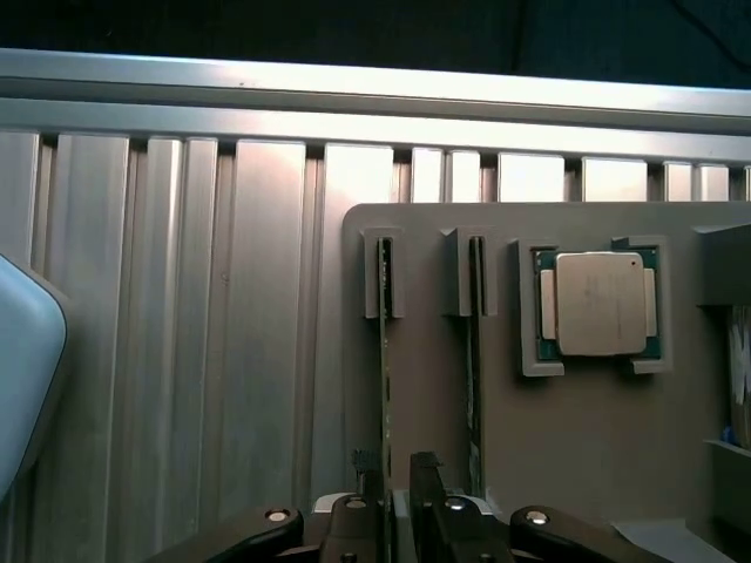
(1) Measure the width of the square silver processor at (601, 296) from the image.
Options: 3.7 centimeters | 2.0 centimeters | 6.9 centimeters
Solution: 3.7 centimeters
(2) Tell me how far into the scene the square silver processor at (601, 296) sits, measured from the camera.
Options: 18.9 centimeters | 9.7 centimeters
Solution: 18.9 centimeters
